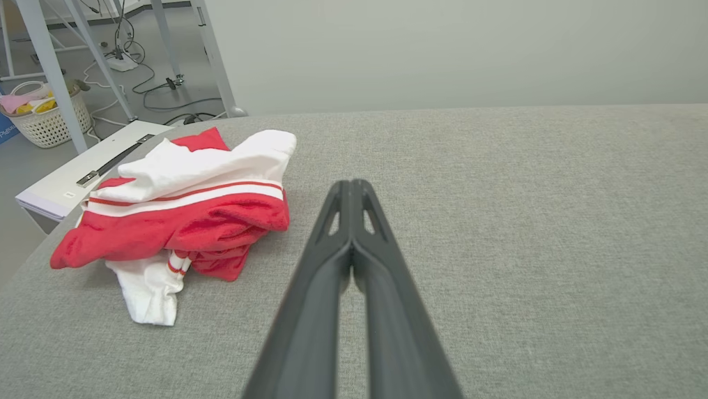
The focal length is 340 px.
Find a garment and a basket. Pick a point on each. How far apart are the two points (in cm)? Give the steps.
Garment: at (194, 202), depth ≈ 24.7 cm
Basket: at (42, 125), depth ≈ 112.8 cm
Offset across the image ≈ 91.8 cm
Depth offset = 112.8 - 24.7 = 88.1 cm
Straight-line distance = √(offset across the image² + depth offset²) = √(91.8² + 88.1²) = 127.2 cm
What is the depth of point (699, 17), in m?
0.514
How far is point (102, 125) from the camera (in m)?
1.290
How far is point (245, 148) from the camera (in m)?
0.257
